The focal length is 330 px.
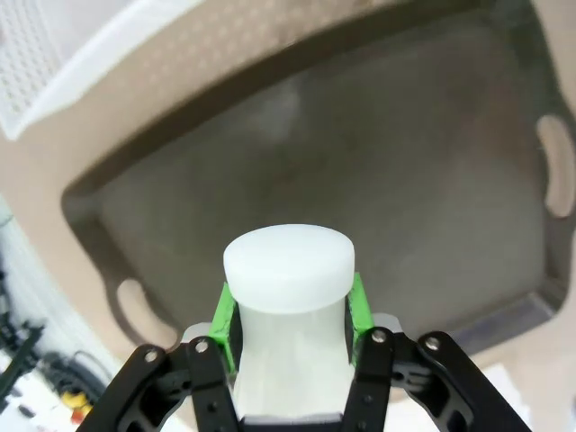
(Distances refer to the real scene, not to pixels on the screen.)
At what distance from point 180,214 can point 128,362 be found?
6.64 inches

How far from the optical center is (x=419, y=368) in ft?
0.306

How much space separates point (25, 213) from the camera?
278 mm

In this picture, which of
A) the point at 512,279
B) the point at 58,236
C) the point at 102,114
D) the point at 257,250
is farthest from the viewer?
the point at 58,236

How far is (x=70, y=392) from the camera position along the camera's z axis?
662 mm

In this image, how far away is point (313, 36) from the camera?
0.159 meters

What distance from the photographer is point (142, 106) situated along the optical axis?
0.705ft

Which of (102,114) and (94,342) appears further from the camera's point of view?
(94,342)

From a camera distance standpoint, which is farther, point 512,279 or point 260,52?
point 512,279

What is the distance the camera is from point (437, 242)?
0.236 meters

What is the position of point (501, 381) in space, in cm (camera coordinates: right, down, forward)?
(25.8, 19.2, 30.4)

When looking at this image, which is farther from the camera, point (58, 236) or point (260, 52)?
point (58, 236)

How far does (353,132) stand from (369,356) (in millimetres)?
154

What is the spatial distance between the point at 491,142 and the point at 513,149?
2.1cm

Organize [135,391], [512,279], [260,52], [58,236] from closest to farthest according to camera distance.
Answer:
1. [135,391]
2. [260,52]
3. [512,279]
4. [58,236]

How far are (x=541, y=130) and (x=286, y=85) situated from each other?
18.9 cm

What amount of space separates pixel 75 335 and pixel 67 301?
15.43 inches

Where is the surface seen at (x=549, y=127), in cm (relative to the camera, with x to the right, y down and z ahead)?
(18.8, -6.9, 17.5)

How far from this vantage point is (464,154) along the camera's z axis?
0.204 metres

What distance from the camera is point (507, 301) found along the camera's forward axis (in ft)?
0.829

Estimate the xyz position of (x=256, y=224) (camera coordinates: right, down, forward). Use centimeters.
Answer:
(-2.4, 0.1, 24.7)

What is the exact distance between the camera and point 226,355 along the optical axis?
0.355 feet

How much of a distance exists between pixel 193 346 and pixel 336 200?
0.510 feet
